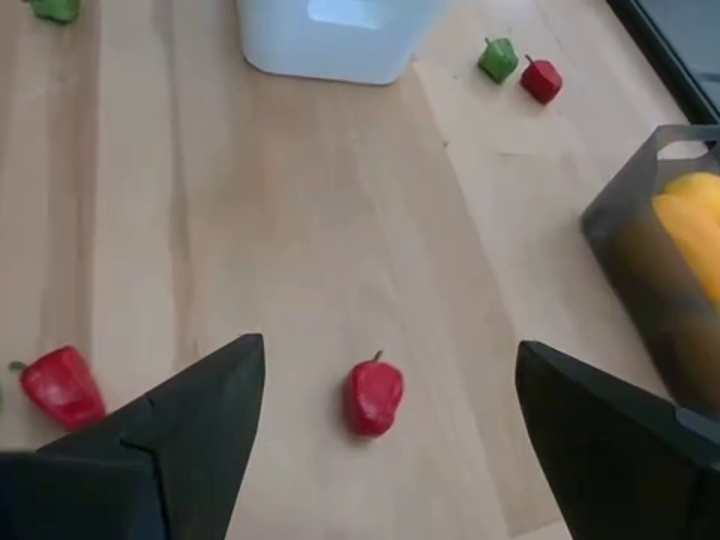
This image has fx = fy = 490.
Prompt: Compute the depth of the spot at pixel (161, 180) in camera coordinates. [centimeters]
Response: roughly 28.1 cm

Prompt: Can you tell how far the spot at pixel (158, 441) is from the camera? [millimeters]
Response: roughly 60 mm

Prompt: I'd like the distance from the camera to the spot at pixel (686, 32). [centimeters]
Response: roughly 294.6 cm

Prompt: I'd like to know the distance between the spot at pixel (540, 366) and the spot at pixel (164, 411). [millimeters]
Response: roughly 69 mm

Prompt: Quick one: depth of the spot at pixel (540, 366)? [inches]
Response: roughly 3.7 in

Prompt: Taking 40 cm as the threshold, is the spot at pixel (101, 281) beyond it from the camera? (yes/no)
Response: no

